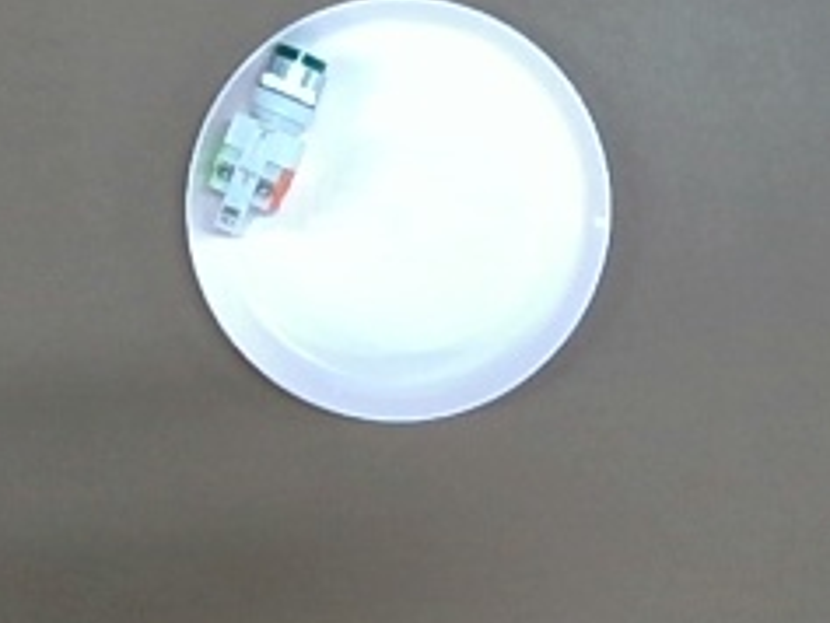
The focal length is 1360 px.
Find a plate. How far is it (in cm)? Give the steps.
Position in the image: (422, 274)
Endpoints: (187, 210), (607, 210)
Size in the image = 607 - 187 = 420 px
Physical size ≈ 18.3 cm
Depth = focal length · physical size / size in the image = 1360 · 18.3 / 420 = 59.3 cm
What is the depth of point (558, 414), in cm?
61.2
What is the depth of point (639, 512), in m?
0.61
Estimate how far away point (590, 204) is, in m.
0.59
